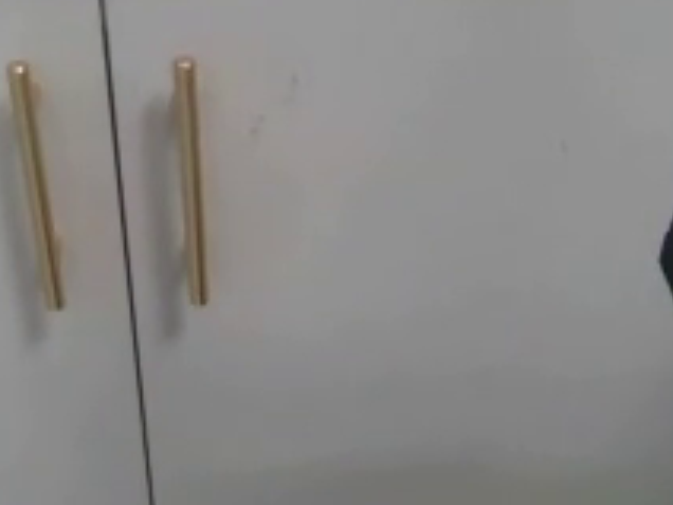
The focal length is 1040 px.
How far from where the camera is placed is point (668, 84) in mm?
566

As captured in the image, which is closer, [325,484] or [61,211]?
[61,211]

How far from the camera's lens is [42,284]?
1.794 feet

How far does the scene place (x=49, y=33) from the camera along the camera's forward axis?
486 mm

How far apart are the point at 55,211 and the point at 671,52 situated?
0.33 m

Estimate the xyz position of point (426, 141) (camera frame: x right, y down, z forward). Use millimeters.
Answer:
(46, -59, 561)

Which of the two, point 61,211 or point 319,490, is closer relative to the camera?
point 61,211

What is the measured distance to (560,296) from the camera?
64.1 centimetres

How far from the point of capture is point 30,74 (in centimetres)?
47.9

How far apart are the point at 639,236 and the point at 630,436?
0.17m

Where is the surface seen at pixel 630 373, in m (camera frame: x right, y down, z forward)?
(0.188, 0.079, 0.689)

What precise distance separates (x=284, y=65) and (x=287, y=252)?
0.12 m

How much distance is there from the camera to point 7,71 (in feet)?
1.56

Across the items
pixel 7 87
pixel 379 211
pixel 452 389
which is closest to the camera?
pixel 7 87

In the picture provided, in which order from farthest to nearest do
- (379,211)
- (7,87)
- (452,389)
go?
(452,389), (379,211), (7,87)

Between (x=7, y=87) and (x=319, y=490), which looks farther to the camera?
(x=319, y=490)

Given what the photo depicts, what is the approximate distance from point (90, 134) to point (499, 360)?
299mm

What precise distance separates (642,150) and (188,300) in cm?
26.7

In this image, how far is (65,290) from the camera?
1.890ft

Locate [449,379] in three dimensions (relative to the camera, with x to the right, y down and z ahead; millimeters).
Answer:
(69, 82, 665)

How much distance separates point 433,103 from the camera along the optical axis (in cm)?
54.8

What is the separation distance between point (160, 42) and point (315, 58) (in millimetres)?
79

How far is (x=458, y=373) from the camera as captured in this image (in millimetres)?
665
